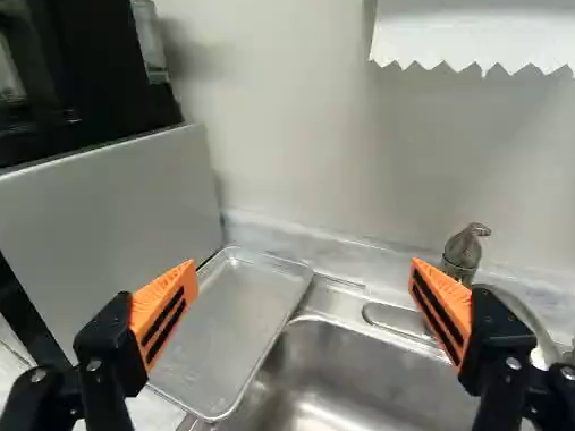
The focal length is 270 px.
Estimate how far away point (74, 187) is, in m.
0.331
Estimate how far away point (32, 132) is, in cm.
30.5
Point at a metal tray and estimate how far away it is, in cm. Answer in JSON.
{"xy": [251, 290], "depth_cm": 56.7}
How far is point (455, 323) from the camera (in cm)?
12.5
